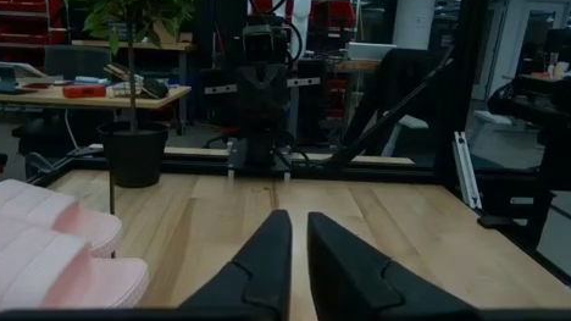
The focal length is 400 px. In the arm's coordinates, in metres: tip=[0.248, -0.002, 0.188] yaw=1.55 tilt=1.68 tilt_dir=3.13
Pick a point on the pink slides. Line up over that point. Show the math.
Pink slides: pixel (4, 247)
Spot straight below the gripper: below the image
Offset right in the image ≈ -0.193 m
Offset up in the image ≈ 0.163 m
Image right, in the arm's axes = (cos(yaw), sin(yaw)) = (cos(1.55), sin(1.55)) = (0.021, 1.000)
Image up, in the arm's axes = (-sin(yaw), cos(yaw)) = (-1.000, 0.021)
Move = offset right × image right + offset up × image up = -0.193 × (0.021, 1.000) + 0.163 × (-1.000, 0.021) = (-0.167, -0.190) m
New position = tip + move = (0.248, -0.002) + (-0.167, -0.190) = (0.081, -0.192) m
Distance to move = √((-0.167)² + (-0.190)²) = 0.253 m
Lined up before moving (within 0.02 m)? 0.253 ≥ 0.02, so no
